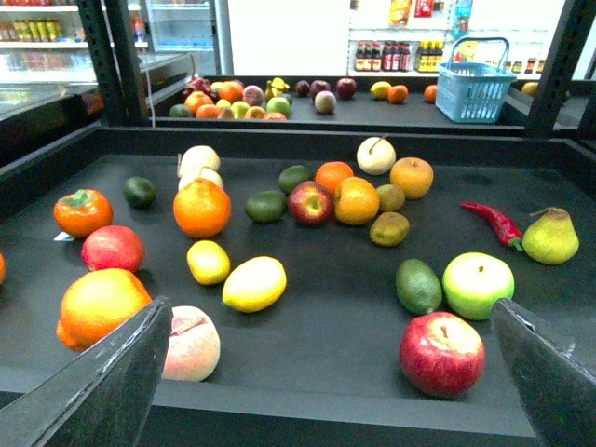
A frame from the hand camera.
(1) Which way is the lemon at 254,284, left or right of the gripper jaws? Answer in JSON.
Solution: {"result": "left"}
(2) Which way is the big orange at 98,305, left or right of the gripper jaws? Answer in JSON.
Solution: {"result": "left"}
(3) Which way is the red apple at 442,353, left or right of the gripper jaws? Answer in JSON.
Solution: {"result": "right"}
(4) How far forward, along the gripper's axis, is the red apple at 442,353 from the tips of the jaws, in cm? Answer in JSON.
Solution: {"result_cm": 17.3}
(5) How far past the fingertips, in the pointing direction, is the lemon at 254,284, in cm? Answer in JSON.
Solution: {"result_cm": 30.9}
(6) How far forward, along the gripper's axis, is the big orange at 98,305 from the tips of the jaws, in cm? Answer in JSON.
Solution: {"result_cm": 22.3}
